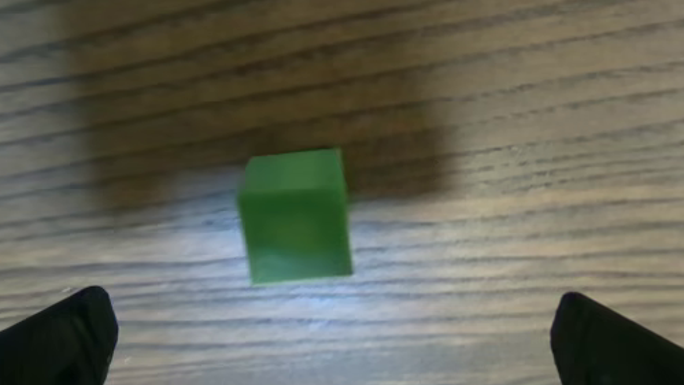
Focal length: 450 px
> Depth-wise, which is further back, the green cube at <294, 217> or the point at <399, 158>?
the point at <399, 158>
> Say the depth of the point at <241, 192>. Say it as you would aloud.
eleven centimetres
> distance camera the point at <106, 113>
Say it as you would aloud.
twelve centimetres
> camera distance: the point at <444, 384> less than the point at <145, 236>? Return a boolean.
false
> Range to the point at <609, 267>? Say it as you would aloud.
fifteen centimetres
